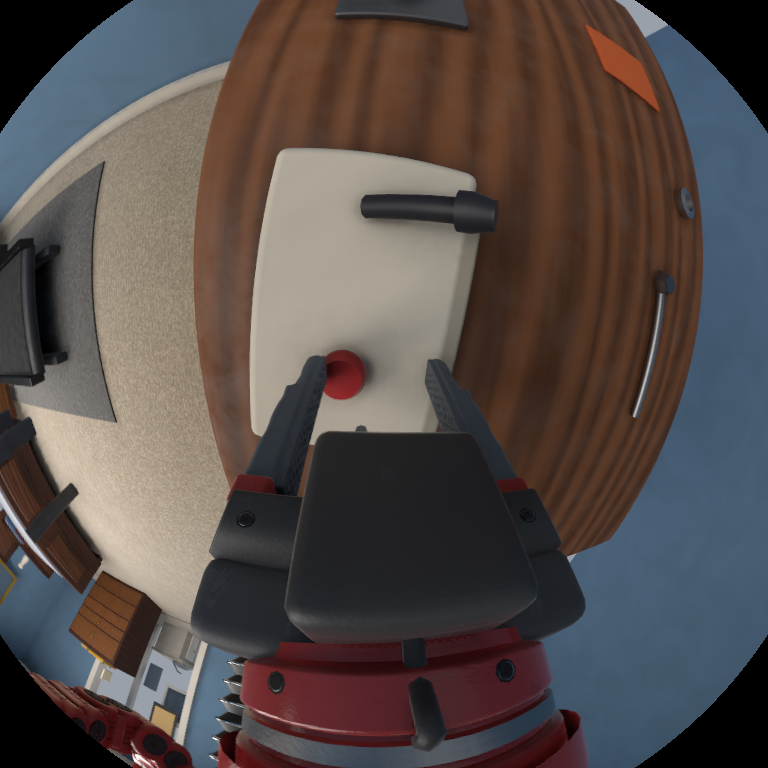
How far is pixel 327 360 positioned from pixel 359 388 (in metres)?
0.027

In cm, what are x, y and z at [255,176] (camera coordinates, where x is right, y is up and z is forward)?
(-10.7, 17.3, 16.7)

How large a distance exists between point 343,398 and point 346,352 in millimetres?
29

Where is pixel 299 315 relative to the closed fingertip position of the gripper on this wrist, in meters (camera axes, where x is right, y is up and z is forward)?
(-0.050, 0.036, 0.002)

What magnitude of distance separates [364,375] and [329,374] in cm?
2.2

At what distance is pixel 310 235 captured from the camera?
0.153m

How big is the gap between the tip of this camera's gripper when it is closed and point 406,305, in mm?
46

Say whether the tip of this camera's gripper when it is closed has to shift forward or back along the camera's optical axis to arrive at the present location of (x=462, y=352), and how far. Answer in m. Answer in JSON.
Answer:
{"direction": "forward", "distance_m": 0.063}

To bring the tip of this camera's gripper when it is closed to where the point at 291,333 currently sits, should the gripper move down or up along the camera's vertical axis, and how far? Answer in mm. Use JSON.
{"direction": "up", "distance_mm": 25}

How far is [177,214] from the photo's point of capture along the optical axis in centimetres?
76.2

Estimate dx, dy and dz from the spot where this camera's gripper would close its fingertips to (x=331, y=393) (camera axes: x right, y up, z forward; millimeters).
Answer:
(-29, -15, 5)

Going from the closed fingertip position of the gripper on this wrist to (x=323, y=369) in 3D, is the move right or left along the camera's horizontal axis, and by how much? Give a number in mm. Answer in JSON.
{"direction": "left", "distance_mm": 29}

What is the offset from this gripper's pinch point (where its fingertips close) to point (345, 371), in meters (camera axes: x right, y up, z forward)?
(-0.019, -0.001, 0.001)

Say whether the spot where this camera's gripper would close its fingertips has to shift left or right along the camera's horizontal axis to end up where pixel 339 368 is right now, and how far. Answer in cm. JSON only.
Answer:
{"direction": "left", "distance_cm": 2.3}

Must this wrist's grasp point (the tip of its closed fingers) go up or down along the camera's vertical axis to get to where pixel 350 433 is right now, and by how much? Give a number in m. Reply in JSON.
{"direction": "down", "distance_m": 0.018}

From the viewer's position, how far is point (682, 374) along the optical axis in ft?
0.853

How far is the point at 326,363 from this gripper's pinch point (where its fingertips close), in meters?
0.031

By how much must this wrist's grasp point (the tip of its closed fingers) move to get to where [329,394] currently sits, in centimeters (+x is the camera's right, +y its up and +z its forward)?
(-3.0, -1.6, 0.5)

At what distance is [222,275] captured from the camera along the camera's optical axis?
0.195 m

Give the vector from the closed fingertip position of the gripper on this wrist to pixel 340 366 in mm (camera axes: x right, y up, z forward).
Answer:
(-22, 2, -1)
